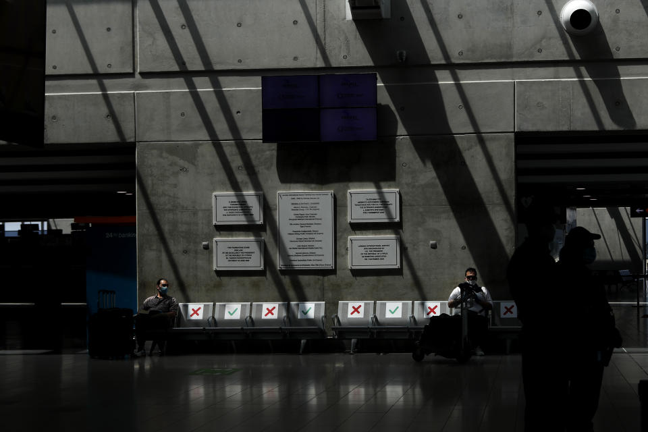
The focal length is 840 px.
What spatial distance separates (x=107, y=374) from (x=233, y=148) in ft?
17.0

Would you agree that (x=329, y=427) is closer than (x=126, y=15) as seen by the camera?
Yes

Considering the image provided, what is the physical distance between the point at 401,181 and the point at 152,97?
16.7ft

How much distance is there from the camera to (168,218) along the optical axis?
645 inches

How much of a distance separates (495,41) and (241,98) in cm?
487

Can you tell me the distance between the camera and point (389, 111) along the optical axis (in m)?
15.9

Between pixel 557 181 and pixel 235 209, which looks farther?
pixel 557 181

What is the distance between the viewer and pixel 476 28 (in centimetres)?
1569

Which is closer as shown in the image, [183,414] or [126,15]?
[183,414]

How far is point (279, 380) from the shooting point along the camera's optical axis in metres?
12.0

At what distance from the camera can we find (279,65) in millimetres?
16094

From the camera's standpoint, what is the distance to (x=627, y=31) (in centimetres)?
1539

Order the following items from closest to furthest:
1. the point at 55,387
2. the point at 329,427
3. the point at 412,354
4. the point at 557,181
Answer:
the point at 329,427 < the point at 55,387 < the point at 412,354 < the point at 557,181

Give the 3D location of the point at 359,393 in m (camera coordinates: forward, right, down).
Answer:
(10.58, 0.44, 2.23)

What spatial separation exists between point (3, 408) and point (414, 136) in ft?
29.2

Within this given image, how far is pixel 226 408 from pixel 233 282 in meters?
6.81

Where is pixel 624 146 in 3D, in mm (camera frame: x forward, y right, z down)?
(17078, 6067, -1399)

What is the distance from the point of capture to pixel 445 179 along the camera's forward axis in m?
15.8

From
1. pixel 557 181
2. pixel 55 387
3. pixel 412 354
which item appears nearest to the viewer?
pixel 55 387

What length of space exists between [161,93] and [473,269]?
6.81 m

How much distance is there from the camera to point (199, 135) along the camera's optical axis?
16266 millimetres

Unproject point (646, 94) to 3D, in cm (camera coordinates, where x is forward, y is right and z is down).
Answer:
(1538, 587, -221)

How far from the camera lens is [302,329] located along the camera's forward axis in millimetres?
15625
